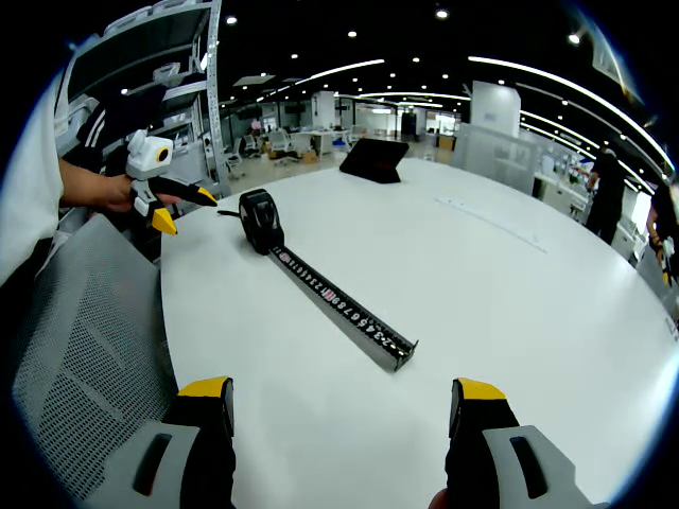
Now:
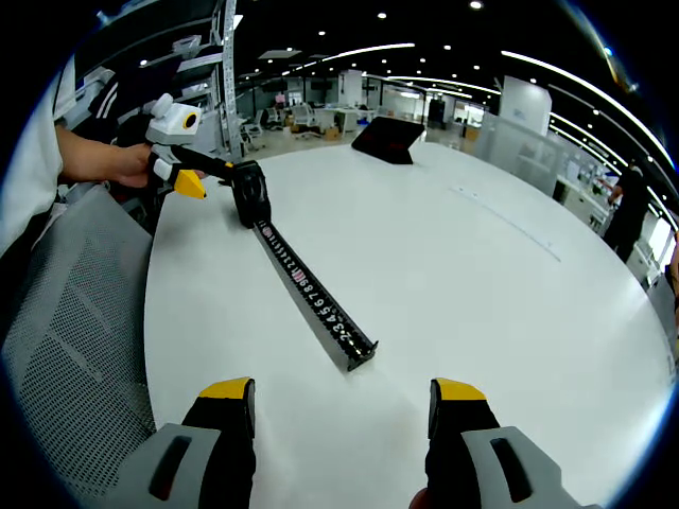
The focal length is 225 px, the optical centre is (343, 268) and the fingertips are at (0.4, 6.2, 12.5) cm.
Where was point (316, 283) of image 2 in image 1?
[348, 300]
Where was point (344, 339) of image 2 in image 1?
[386, 345]
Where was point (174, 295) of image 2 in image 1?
[197, 322]
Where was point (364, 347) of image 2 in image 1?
[405, 348]
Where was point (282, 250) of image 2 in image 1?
[306, 273]
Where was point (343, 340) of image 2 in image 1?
[386, 346]
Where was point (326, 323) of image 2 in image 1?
[367, 334]
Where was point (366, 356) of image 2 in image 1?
[408, 356]
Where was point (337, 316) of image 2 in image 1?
[375, 326]
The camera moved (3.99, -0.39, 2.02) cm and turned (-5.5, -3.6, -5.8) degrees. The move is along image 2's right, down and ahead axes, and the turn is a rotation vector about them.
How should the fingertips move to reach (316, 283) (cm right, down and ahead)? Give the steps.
In image 1: (348, 300)
Lens distortion: small
Corrected for the turn = (348, 300) rotated by (5.5, 3.6, 5.8) degrees = (360, 279)
Disparity in x = 360 - 316 = 44 px
Pixels from centre = 360 - 343 = 17 px
Depth = (focal length * move right - pixels from centre * move ahead) / disparity = (225 * 3.99 - 17 * 2.02) / 44 = (897.75 - 34.34) / 44 = 863.41 / 44 = 19.6 cm
Right of the camera = (x - centre x) * depth / focal length = (316 - 343) * 19.6 / 225 = -2.4 cm
Down from the camera = (y - centre y) * depth / focal length = (283 - 268) * 19.6 / 225 = 1.3 cm
From the fingertips = (right, down, depth) - fingertips = (-2.4, 1.3, 19.6) - (0.4, 6.2, 12.5) = (-2.8, -4.9, 7.1) cm
Would closing now pinch that exact spot? no
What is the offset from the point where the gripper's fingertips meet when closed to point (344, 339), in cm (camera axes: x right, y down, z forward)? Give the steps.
In image 1: (386, 345)
Lens distortion: small
Corrected for the turn = (386, 345) rotated by (5.5, 3.6, 5.8) degrees = (393, 327)
Disparity in x = 393 - 344 = 49 px
Pixels from centre = 393 - 343 = 50 px
Depth = (focal length * move right - pixels from centre * move ahead) / disparity = (225 * 3.99 - 50 * 2.02) / 49 = (897.75 - 101) / 49 = 796.75 / 49 = 16.3 cm
Right of the camera ~ 0.1 cm
Down from the camera ~ 5.3 cm
From the fingertips = (right, down, depth) - fingertips = (0.1, 5.3, 16.3) - (0.4, 6.2, 12.5) = (-0.3, -0.9, 3.8) cm
Would closing now pinch that exact spot? no
